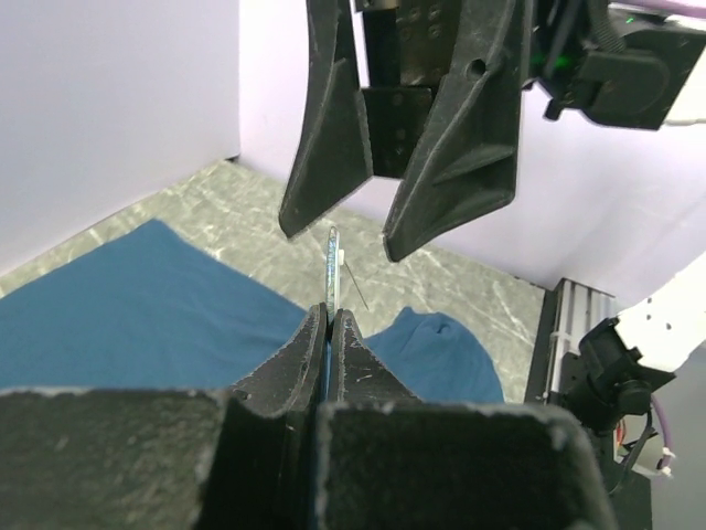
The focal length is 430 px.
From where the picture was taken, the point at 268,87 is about 83 centimeters away.
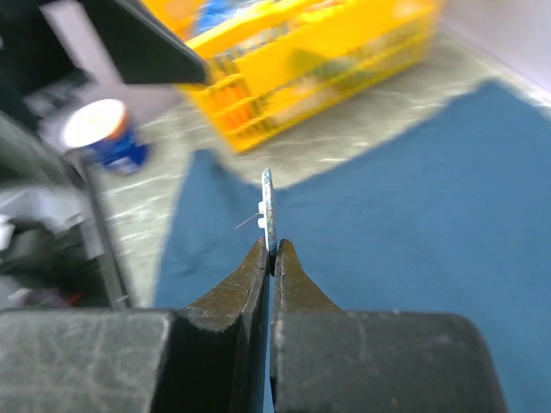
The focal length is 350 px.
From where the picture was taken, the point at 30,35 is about 20 centimeters away.
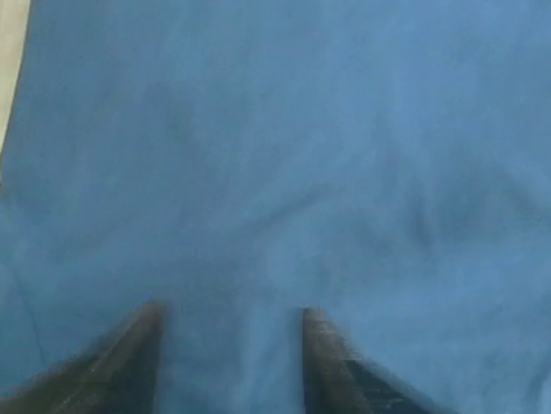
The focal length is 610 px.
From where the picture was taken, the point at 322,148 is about 31 centimeters away.
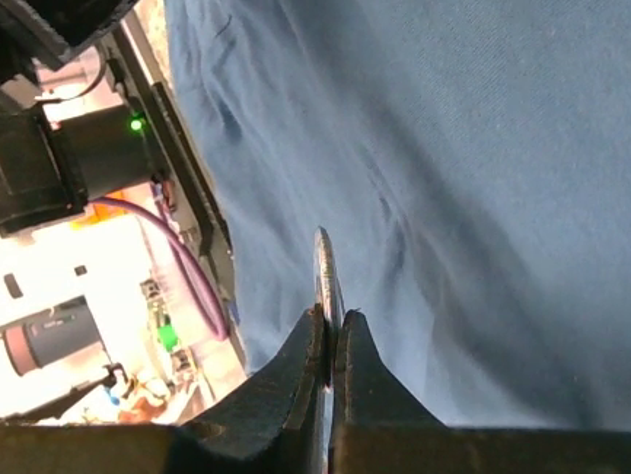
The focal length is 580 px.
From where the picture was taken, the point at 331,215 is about 21 centimeters away.
